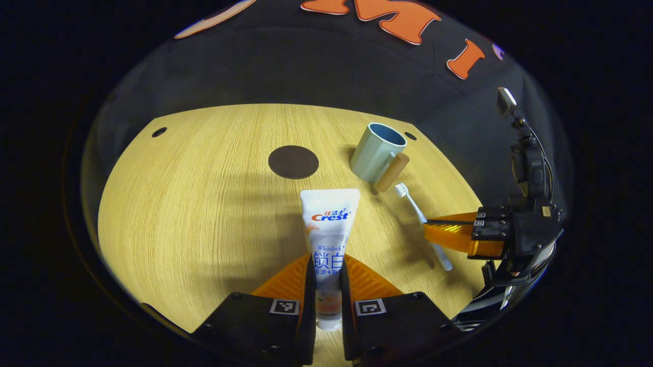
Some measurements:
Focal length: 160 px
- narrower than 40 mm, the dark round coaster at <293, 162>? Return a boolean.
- false
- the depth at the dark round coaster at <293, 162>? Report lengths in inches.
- 10.5 in
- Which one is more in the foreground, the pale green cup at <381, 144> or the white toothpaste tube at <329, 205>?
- the white toothpaste tube
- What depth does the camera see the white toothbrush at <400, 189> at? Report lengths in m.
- 0.206 m
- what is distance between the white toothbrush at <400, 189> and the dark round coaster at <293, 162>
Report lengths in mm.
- 174 mm
